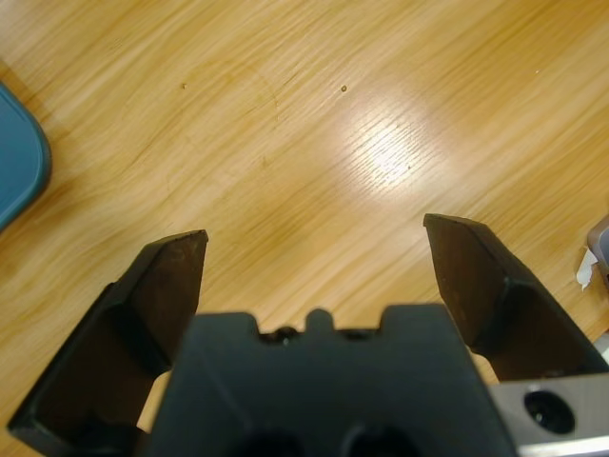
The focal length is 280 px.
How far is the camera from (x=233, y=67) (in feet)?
0.561

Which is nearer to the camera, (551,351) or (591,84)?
(551,351)

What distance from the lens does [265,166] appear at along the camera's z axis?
7.36 inches

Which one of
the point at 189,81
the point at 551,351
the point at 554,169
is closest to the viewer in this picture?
the point at 551,351

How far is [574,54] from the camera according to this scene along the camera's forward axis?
0.204m

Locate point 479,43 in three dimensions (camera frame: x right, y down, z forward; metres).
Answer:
(0.115, -0.140, 0.191)

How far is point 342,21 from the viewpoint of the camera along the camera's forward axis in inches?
6.89

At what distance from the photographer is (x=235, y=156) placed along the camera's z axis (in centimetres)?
18.3

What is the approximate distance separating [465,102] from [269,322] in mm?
212

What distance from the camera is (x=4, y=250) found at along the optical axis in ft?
0.566

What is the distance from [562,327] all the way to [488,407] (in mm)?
37

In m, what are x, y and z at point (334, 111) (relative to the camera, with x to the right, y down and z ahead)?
(0.015, -0.089, 0.186)

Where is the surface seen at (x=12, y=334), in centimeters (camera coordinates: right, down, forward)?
(-20.2, 5.9, 18.4)

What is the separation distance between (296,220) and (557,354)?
0.156 m

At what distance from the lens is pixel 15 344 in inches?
7.32

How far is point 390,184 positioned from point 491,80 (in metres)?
0.101

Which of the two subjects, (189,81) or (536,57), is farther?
(536,57)

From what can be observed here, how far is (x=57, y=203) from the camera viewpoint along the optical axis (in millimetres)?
172

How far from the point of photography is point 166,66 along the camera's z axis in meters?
0.165

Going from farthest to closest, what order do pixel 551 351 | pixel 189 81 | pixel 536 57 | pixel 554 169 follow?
pixel 554 169 → pixel 536 57 → pixel 189 81 → pixel 551 351

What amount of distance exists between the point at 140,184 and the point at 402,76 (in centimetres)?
18.4

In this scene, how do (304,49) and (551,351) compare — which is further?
(304,49)

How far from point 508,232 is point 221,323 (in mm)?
248
